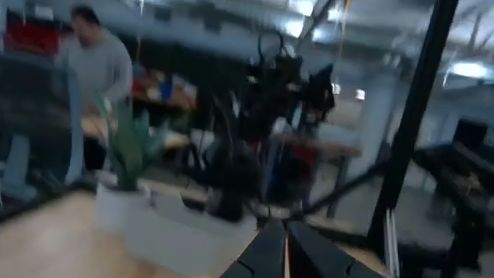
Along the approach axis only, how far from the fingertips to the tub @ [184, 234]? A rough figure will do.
34 centimetres.
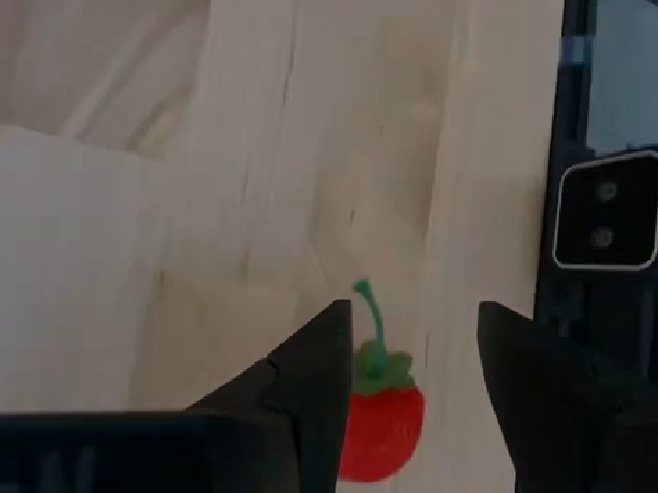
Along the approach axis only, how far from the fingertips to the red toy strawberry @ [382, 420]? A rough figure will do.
1 centimetre.
